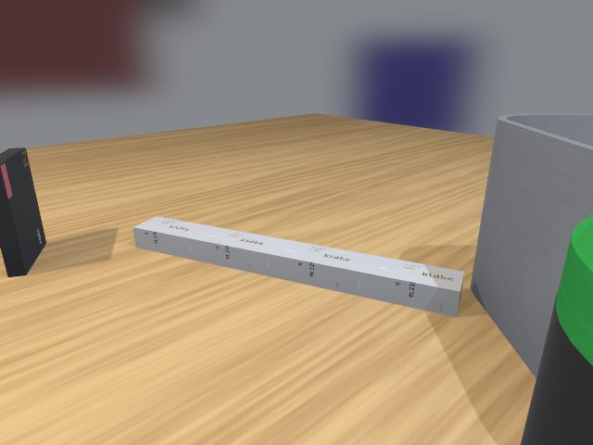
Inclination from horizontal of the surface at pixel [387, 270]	0°
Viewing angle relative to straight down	69°
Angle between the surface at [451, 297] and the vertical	0°
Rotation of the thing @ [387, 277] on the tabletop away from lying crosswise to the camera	24°
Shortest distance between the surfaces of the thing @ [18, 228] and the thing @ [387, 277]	6.3 cm
